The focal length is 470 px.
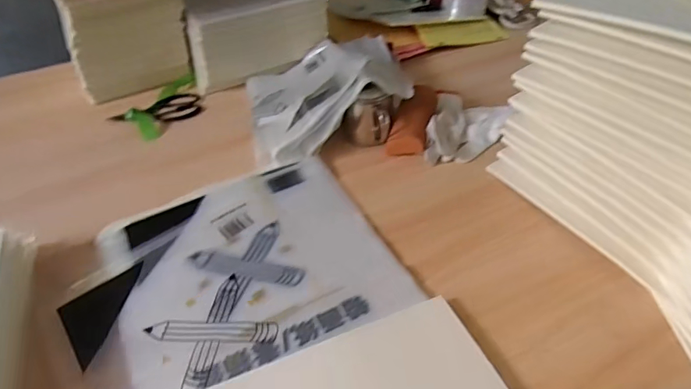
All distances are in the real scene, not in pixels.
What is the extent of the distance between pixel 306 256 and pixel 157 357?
20.4 centimetres

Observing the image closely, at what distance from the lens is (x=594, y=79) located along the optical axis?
1.715 ft

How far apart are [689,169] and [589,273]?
155 mm

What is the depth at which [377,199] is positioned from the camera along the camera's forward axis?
68.4 cm

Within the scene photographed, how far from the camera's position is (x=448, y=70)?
3.262 ft

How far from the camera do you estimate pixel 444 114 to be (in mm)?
784

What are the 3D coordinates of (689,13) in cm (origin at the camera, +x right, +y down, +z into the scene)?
(31.9, -16.8, 43.6)

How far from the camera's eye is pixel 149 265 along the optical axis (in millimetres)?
607

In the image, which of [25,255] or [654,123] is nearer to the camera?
[654,123]

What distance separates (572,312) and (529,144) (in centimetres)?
23.6

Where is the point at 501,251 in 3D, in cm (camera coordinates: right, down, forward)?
(19.8, 7.2, 59.4)

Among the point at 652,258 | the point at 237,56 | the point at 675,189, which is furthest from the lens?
the point at 237,56

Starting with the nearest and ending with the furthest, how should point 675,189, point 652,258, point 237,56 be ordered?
1. point 675,189
2. point 652,258
3. point 237,56

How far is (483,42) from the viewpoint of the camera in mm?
1056

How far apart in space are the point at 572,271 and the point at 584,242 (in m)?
0.049

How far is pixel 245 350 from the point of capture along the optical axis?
50.7 centimetres

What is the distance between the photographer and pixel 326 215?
0.648 metres

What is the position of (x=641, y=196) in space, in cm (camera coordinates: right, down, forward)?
(32.3, 0.2, 51.3)

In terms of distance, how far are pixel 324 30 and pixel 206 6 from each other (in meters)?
0.246

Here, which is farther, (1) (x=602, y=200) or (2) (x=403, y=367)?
(1) (x=602, y=200)

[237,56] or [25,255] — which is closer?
[25,255]

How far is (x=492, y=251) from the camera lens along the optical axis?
597 mm

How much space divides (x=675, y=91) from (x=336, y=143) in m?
0.476
